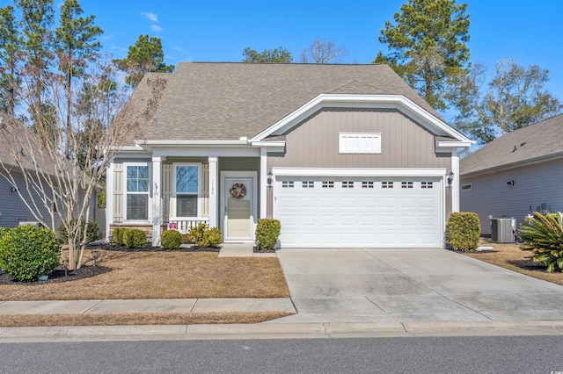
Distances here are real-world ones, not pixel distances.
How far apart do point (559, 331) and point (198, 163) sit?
37.1 feet

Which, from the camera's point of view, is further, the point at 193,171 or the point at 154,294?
the point at 193,171

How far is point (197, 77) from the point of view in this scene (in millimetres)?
18312

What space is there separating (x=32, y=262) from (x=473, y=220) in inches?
450

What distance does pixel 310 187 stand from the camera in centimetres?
1348

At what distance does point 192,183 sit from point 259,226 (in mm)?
3368

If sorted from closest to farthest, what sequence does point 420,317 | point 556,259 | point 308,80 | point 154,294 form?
point 420,317
point 154,294
point 556,259
point 308,80

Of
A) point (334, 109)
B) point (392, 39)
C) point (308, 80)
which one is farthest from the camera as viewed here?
point (392, 39)

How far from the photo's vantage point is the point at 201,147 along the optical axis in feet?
45.0

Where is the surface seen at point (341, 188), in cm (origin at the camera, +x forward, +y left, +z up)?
(1353, -187, -4)

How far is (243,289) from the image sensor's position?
8203 mm

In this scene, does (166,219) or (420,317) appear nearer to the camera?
(420,317)

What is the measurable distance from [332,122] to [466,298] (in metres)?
7.16

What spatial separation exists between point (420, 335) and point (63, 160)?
28.2 ft

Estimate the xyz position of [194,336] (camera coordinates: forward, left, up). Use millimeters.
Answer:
(5770, 1145, -1983)

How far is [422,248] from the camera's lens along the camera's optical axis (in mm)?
13477

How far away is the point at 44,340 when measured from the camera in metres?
5.63

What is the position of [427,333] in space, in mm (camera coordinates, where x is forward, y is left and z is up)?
(5996, -2012, -2012)

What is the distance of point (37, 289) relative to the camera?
816 centimetres

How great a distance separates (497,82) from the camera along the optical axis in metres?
34.0

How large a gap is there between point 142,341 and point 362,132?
9.83 metres

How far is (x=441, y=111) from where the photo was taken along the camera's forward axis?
106ft

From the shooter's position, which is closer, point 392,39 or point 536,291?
point 536,291
